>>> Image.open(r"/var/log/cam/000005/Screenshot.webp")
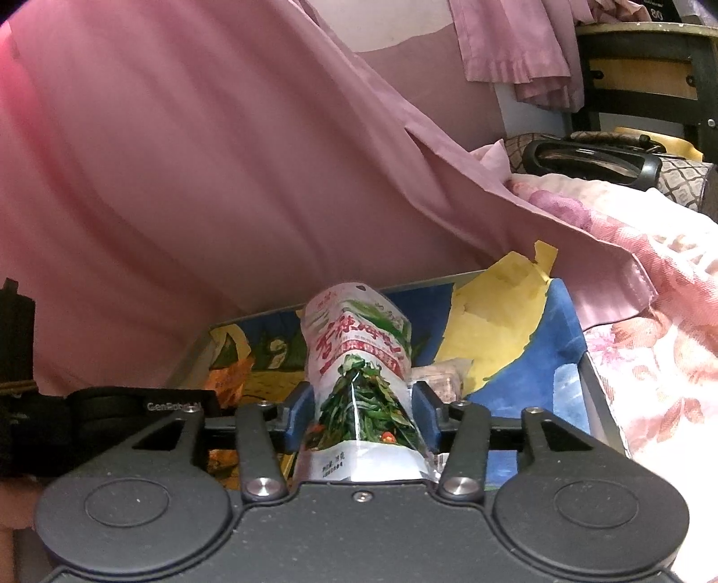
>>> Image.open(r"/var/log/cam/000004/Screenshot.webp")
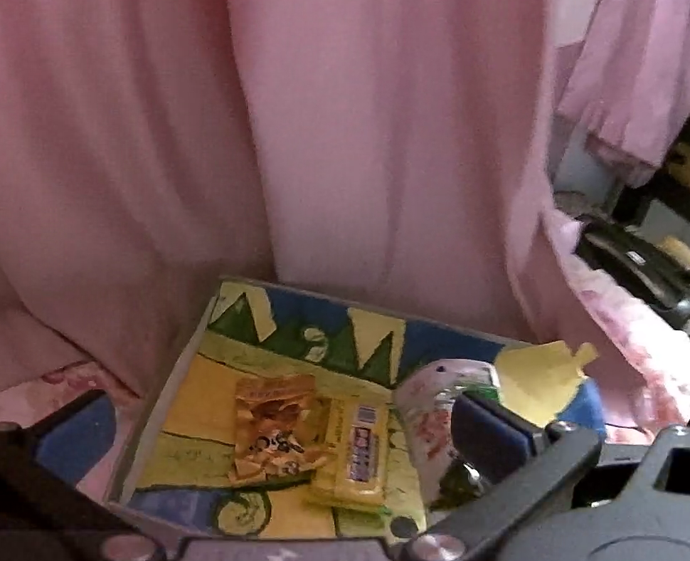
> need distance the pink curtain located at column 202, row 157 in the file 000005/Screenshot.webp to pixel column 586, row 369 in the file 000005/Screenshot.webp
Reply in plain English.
It comes to 0.339 m.
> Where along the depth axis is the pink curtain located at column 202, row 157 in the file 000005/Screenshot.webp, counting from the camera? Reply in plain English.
I'd say 0.258 m.
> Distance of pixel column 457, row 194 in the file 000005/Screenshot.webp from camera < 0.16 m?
no
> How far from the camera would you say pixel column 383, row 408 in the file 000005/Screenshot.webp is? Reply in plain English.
Around 0.118 m.
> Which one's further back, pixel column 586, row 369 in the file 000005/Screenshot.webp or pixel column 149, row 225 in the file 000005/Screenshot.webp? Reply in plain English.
Probably pixel column 149, row 225 in the file 000005/Screenshot.webp.
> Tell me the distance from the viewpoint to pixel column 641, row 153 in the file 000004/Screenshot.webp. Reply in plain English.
That's 0.654 m.
